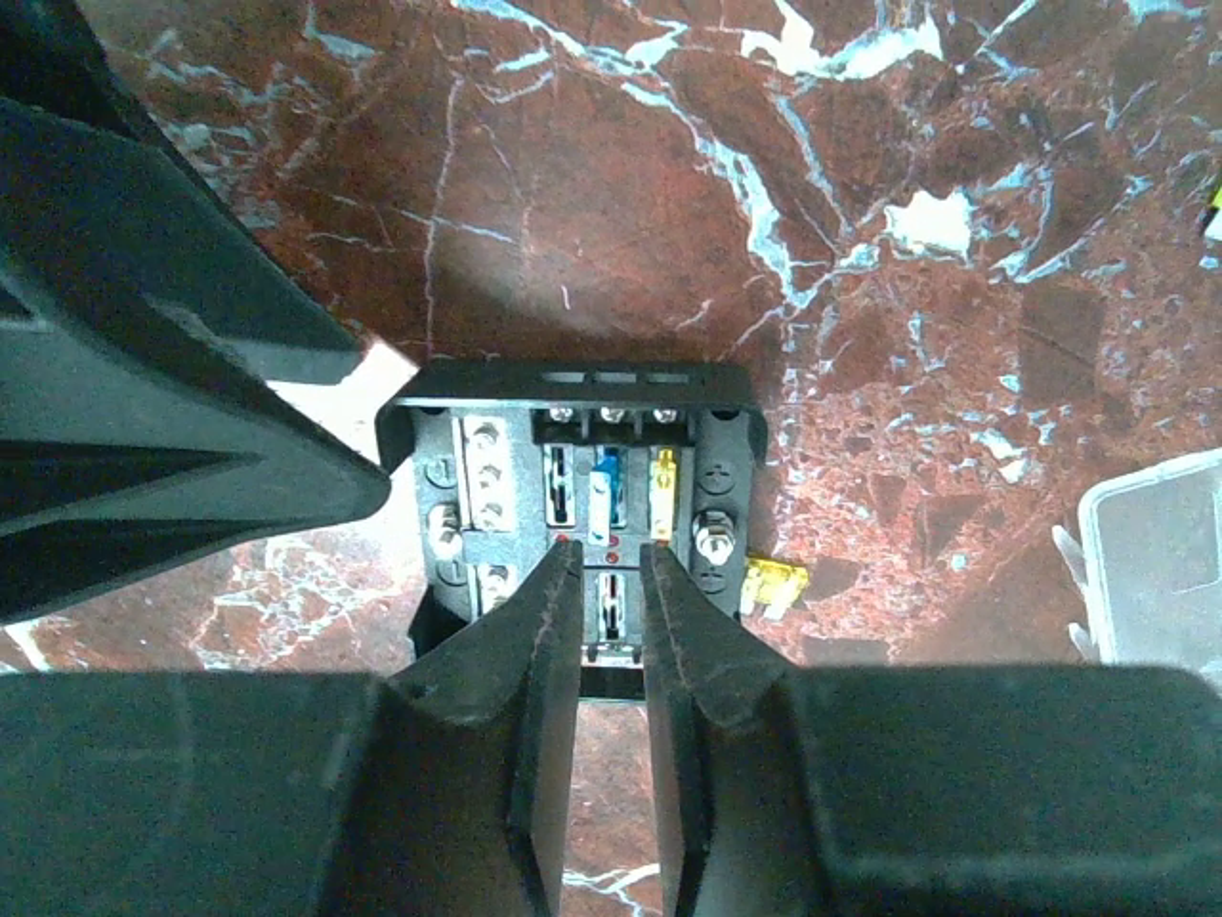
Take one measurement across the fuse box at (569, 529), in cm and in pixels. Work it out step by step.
Physical size ~ 8.3 cm
Opposite edges: (421, 528), (746, 532)
Apparent size = sqrt((746 - 421)**2 + (532 - 528)**2) = 325 px
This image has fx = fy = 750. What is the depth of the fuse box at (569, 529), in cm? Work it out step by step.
Distance from the camera = focal length * physical size / apparent size = 750 * 8.3 / 325 = 19.2 cm
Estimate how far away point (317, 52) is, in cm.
16.6
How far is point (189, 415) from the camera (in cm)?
11.9
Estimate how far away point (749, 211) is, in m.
0.175
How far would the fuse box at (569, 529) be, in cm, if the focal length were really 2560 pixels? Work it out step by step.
Distance from the camera = focal length * physical size / apparent size = 2560 * 8.3 / 325 = 65.4 cm
